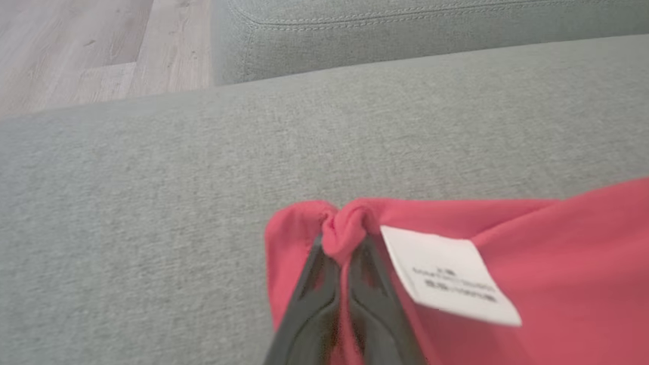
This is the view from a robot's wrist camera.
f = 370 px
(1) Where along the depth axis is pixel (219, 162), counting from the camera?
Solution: 17.1cm
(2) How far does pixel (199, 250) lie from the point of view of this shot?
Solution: 13.4cm
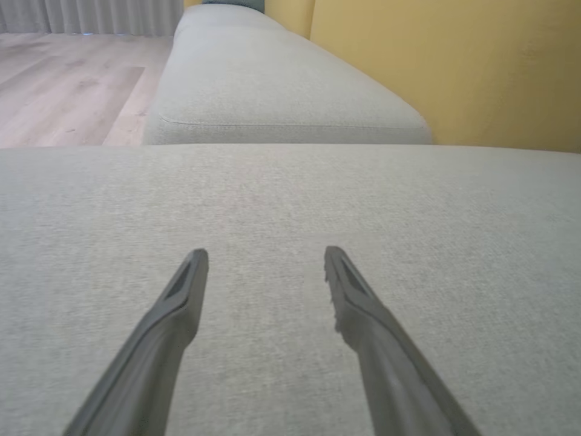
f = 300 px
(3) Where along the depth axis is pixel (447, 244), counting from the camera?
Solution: 22.2cm
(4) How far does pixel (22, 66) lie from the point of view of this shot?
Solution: 171.9cm
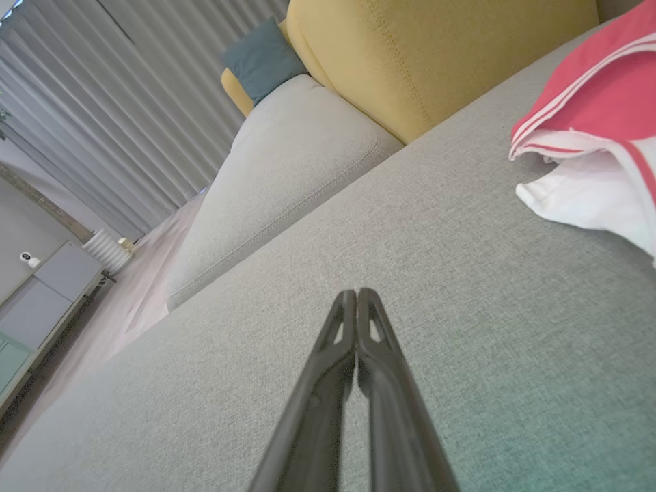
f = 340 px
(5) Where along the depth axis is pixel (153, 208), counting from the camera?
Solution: 386.5cm
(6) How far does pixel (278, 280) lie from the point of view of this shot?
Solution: 31.0cm
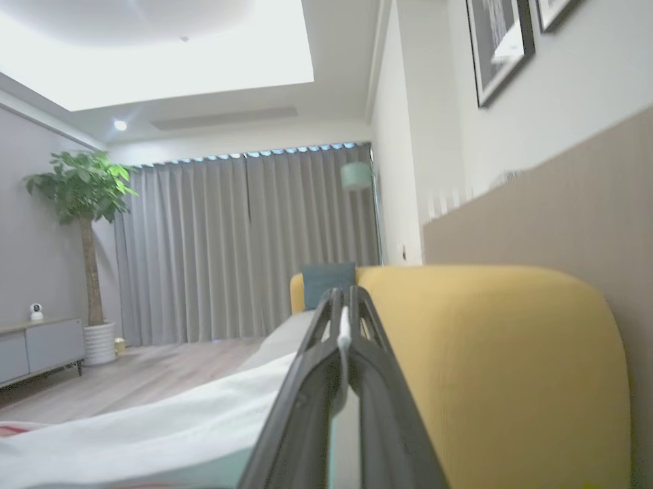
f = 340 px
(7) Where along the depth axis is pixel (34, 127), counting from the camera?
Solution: 303.4cm
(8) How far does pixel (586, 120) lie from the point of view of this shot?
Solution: 89.5cm
